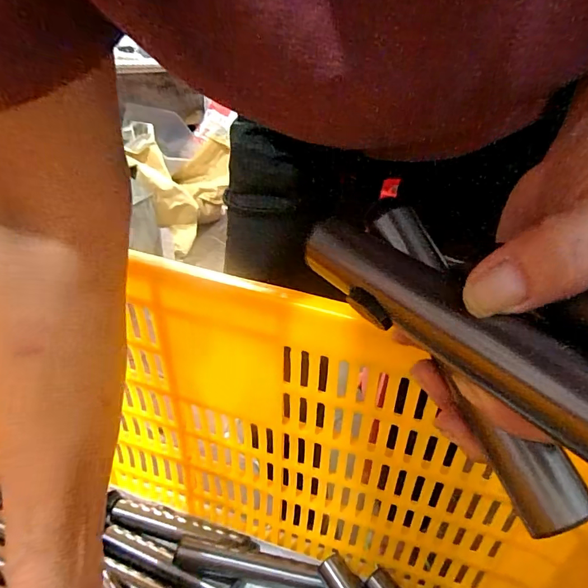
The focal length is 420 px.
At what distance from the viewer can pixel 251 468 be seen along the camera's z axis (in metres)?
0.38

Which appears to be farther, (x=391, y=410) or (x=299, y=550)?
(x=299, y=550)

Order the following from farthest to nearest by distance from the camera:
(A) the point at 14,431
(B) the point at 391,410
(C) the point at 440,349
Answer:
1. (B) the point at 391,410
2. (A) the point at 14,431
3. (C) the point at 440,349

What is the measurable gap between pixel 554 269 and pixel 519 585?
31.7 cm

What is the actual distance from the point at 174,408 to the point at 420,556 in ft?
0.83

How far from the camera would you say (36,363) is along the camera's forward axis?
0.771ft

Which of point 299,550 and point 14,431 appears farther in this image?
point 299,550

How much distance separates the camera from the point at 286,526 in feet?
1.30

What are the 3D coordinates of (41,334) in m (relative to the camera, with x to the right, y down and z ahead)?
(-0.128, 0.023, 0.236)

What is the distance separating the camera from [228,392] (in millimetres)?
342

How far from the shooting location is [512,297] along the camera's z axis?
11.9 cm

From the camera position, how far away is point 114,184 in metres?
0.25

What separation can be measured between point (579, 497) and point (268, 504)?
32.1cm

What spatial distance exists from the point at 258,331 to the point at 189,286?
0.06 meters

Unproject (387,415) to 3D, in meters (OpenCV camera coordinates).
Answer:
(0.067, 0.087, 0.285)

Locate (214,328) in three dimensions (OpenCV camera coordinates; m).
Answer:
(-0.055, 0.027, 0.314)

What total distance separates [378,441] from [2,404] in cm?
22.8

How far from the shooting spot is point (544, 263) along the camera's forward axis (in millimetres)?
115

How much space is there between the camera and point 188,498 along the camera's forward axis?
1.433 feet

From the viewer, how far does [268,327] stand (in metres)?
0.29

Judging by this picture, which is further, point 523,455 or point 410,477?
point 410,477

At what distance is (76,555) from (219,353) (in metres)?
0.15

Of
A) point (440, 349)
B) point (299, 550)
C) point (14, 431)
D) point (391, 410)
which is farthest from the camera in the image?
point (299, 550)
